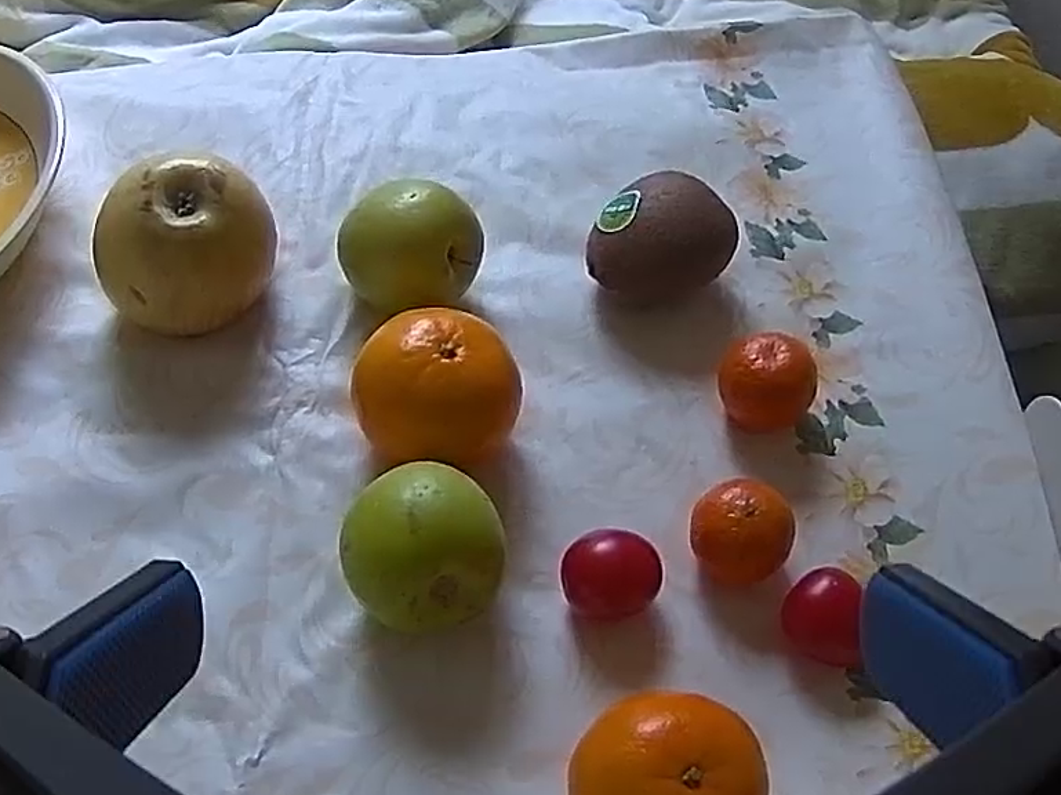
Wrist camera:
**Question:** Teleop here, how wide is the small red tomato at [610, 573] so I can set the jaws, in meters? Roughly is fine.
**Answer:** roughly 0.03 meters

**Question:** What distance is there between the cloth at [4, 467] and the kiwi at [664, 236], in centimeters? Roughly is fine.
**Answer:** roughly 26 centimeters

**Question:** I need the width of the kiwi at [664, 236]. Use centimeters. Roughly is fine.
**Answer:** roughly 6 centimeters

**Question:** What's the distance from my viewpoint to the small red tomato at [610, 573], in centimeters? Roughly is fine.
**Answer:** roughly 32 centimeters

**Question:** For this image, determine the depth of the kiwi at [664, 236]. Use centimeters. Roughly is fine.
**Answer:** roughly 39 centimeters

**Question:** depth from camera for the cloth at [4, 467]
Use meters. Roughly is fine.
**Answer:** roughly 0.34 meters

